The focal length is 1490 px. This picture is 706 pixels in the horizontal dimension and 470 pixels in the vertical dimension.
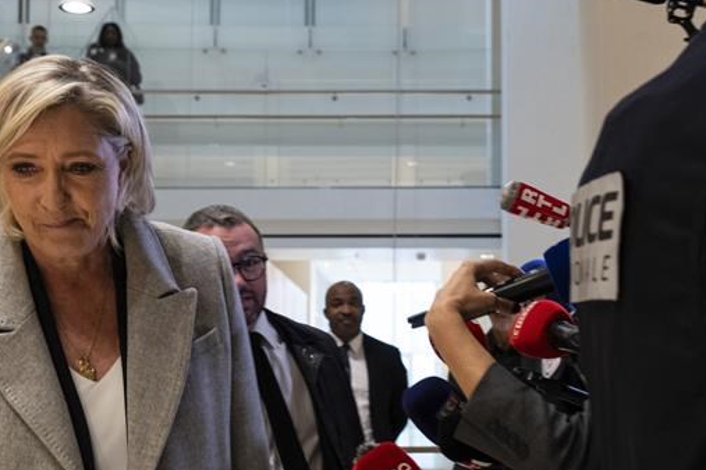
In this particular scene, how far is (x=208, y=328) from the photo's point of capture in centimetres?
237

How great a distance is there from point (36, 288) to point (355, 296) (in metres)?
5.53

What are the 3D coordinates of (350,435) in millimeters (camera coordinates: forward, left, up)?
(3591, 6, -485)

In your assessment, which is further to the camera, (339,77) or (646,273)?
(339,77)

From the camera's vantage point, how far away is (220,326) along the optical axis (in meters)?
2.40

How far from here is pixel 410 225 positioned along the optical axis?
42.4 ft

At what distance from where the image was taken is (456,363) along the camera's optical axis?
1.97m

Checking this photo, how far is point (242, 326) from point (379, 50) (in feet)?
37.2

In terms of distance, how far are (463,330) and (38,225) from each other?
0.68 metres

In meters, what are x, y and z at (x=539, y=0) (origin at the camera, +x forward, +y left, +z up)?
(10.21, -1.29, 1.62)

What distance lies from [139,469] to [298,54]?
11.9 m

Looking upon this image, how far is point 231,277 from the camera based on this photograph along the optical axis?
249cm

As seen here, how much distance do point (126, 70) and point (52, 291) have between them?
1057cm

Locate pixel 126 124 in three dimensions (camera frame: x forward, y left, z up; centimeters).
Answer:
(233, 35, 17)

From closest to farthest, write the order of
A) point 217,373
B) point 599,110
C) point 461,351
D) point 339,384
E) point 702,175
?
point 702,175
point 461,351
point 217,373
point 339,384
point 599,110

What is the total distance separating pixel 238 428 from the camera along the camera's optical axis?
7.90 ft

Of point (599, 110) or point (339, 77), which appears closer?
point (599, 110)

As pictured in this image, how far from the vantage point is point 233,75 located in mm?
13814

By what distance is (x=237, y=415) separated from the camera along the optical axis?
7.93ft

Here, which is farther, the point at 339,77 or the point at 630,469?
the point at 339,77

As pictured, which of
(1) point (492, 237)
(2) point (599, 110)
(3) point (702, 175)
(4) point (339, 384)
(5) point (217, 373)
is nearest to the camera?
(3) point (702, 175)

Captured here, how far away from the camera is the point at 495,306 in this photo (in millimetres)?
2053

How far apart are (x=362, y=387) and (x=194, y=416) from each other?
5263mm
